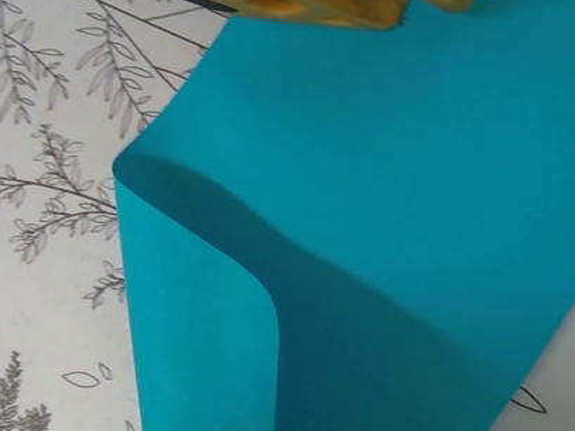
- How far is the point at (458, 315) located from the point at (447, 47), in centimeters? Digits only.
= 5.5
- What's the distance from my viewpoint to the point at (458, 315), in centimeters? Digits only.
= 10.6
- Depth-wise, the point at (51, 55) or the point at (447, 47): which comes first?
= point at (447, 47)
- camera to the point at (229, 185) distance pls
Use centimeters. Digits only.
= 12.3
